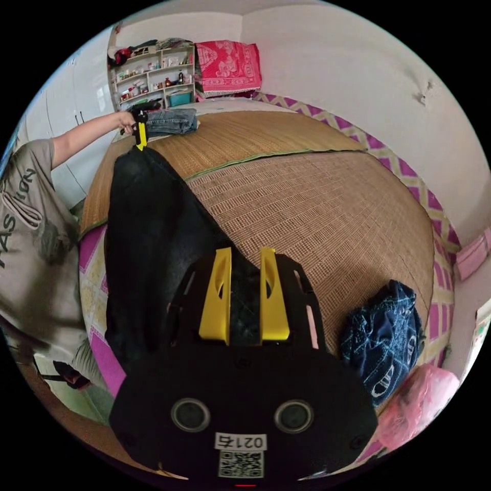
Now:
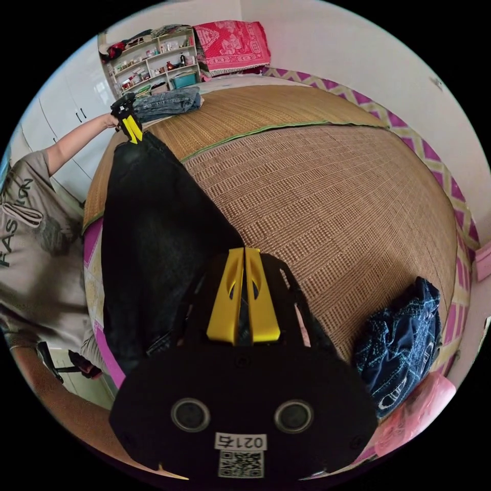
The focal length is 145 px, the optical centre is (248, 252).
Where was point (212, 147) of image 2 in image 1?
[210, 171]
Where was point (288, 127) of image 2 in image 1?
[275, 156]
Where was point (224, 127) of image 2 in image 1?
[220, 152]
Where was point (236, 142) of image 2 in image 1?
[231, 168]
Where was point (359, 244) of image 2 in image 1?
[335, 255]
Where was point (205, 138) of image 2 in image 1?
[204, 162]
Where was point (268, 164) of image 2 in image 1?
[259, 190]
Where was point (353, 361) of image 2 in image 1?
[339, 352]
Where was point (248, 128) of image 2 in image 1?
[241, 155]
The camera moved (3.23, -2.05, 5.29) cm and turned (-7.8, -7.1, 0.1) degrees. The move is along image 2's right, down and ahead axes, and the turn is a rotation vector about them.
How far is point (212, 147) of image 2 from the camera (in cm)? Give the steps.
In image 1: (210, 171)
Lens distortion: too large to triangulate
Estimated depth: about 37.4 cm
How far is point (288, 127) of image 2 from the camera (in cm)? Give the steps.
In image 1: (275, 156)
Lens distortion: too large to triangulate
Estimated depth: about 42.6 cm
